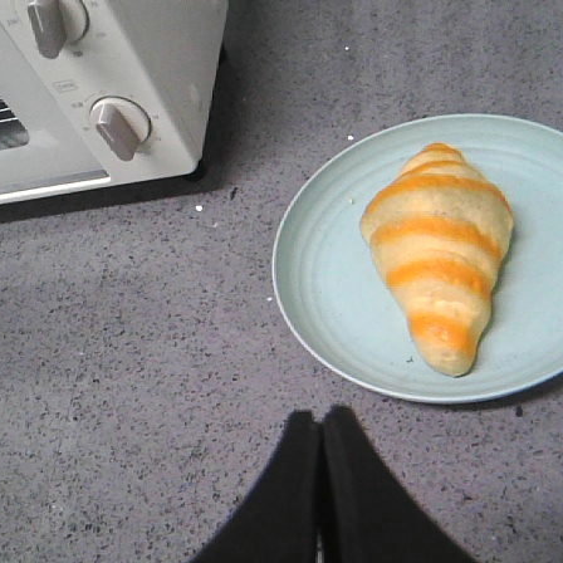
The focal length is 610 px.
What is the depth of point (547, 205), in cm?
36.6
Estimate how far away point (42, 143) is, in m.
0.413
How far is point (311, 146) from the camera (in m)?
0.455
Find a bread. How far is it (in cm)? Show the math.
Position in the image: (437, 226)
Edges: (389, 288), (513, 224)
Span in the image = √((513 − 389)² + (288 − 224)²) = 140 px
True span ≈ 7.7 cm
Depth = focal length × true span / span in the image = 610 × 7.7 / 140 = 33.5 cm
